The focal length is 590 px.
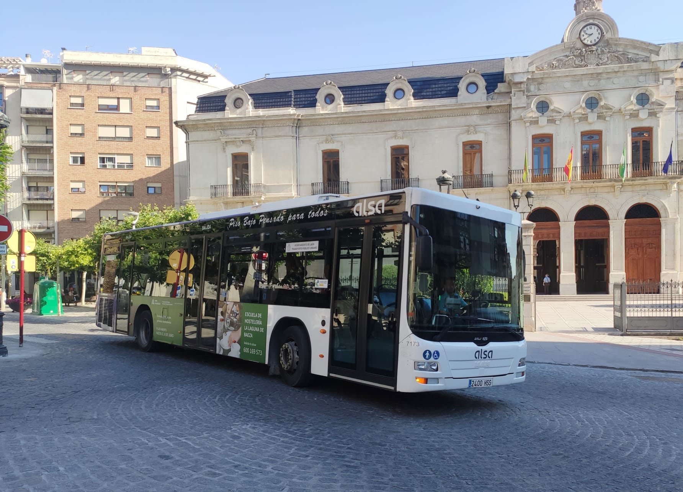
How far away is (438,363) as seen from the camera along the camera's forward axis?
6.96m

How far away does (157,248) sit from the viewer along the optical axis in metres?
12.9

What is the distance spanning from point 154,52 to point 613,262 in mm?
43640

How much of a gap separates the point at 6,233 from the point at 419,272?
9206mm

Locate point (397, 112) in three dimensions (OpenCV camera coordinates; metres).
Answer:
(3.29, -7.79, 34.19)

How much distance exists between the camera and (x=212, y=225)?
11.2m

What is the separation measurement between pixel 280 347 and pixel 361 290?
2275 mm

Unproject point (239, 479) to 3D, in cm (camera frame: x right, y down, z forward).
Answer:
(-84, 192, 482)

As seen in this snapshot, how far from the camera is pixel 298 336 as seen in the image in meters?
8.73

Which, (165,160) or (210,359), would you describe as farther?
(165,160)

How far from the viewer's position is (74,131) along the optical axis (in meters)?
47.2

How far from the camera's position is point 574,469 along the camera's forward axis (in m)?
5.22

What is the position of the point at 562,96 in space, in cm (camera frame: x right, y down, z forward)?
(1219, -826, 3238)

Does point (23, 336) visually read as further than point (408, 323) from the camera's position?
Yes

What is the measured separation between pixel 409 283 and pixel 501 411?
2192 millimetres

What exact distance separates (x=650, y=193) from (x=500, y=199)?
7.79 m

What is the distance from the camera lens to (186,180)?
48.5 meters

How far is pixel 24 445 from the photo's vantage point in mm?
5734

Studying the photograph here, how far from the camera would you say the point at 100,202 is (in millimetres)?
47188

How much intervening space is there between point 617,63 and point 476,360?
2984 cm

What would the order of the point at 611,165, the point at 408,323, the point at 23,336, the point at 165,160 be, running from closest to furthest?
the point at 408,323 → the point at 23,336 → the point at 611,165 → the point at 165,160

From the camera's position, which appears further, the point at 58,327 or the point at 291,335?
the point at 58,327

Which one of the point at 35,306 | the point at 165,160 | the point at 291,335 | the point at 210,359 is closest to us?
the point at 291,335
